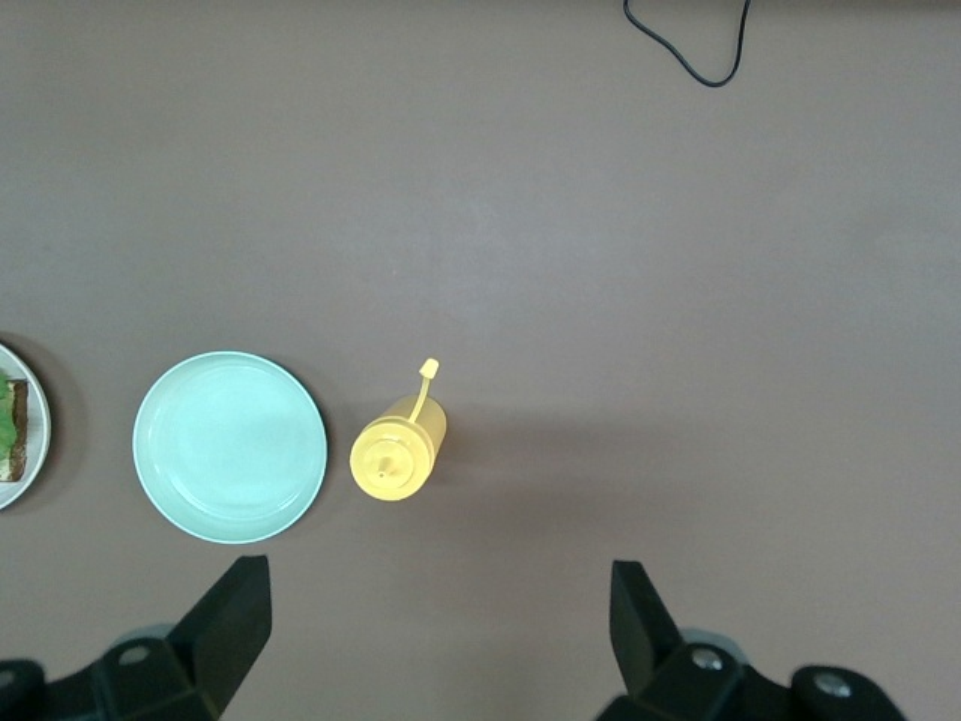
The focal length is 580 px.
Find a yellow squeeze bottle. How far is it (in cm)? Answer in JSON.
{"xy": [398, 455], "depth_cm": 43.5}
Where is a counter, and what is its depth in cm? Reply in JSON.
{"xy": [601, 226], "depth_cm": 58.9}
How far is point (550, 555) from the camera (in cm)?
61.5
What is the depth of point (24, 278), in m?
0.60
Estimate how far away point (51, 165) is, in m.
0.59
